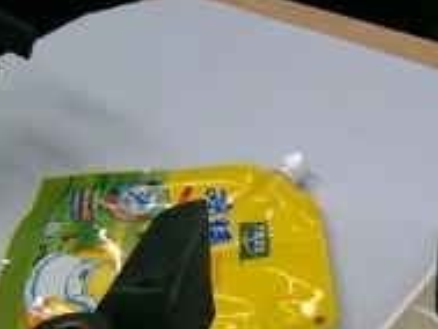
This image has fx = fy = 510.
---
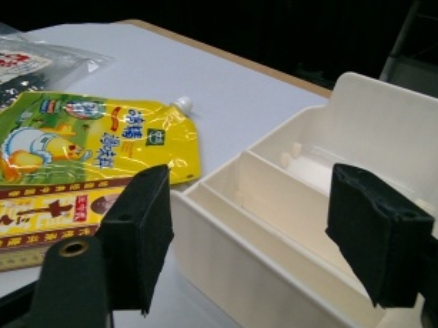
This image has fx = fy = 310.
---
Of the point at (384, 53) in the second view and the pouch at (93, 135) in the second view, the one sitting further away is the point at (384, 53) in the second view.
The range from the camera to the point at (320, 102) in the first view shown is 0.434 m.
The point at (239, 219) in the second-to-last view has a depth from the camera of 0.335 m.
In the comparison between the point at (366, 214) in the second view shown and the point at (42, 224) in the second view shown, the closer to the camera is the point at (366, 214) in the second view shown.
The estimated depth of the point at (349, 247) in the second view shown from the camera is 0.088 m.
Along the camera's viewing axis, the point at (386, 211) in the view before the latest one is 0.327 m out.
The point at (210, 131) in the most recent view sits 0.365 m from the camera.
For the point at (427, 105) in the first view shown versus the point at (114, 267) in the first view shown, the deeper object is the point at (427, 105) in the first view shown.
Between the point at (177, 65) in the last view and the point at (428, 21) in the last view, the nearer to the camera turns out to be the point at (177, 65) in the last view.
